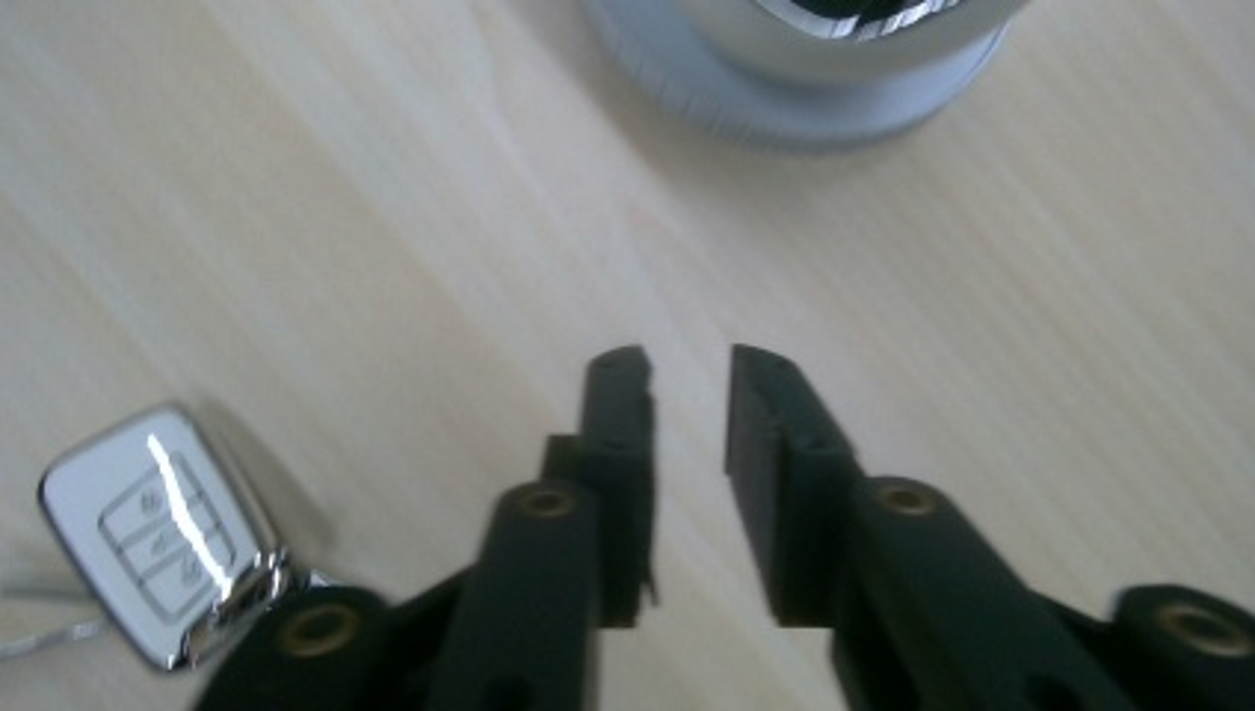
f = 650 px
By my estimate, the fob located at x=167, y=540 is one hundred sixty-six millimetres from the camera.
The estimate for the length of the fob located at x=167, y=540 is sixty-one millimetres.
